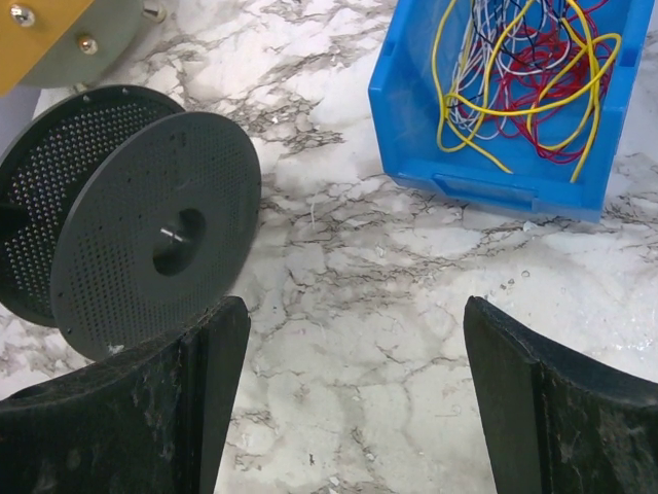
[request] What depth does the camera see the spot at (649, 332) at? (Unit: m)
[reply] 0.275 m, roughly.
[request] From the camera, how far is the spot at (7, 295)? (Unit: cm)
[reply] Close to 29.4 cm.
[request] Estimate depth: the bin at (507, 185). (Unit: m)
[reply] Somewhere near 0.287 m.
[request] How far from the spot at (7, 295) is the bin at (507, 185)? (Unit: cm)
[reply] The distance is about 32.6 cm.
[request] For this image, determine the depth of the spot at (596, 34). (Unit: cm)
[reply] Its depth is about 32.1 cm.
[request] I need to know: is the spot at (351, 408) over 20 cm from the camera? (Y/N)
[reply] Y
